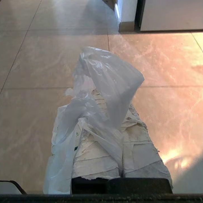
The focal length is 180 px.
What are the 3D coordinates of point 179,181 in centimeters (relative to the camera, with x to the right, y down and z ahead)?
(29.1, 30.2, 69.0)

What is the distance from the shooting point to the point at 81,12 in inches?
61.28

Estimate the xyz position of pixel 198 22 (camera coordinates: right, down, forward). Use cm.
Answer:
(67.8, -55.5, 130.0)

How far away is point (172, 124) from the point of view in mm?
850

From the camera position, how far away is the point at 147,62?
44.43 inches

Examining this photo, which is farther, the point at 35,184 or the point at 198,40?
the point at 198,40

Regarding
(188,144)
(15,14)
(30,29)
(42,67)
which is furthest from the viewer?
(15,14)

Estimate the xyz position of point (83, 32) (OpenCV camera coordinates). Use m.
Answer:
(-0.139, -0.512, 1.350)

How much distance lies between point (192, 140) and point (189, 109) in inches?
6.83

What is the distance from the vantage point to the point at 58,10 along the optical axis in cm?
159.1

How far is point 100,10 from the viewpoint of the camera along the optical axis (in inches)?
62.10

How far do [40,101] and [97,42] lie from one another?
60.6 centimetres

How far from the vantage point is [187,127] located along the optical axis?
0.841m

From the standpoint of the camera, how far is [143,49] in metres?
1.214

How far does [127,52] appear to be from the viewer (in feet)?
3.938

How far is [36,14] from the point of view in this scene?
1.538 metres

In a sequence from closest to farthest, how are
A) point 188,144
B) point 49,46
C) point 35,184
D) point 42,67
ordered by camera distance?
point 35,184 → point 188,144 → point 42,67 → point 49,46

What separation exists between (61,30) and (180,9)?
2.751 ft

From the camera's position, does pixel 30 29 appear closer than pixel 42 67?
No

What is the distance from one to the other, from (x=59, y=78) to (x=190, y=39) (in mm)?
954

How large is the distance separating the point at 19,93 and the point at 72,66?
0.334m

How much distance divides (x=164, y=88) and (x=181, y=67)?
0.725 feet
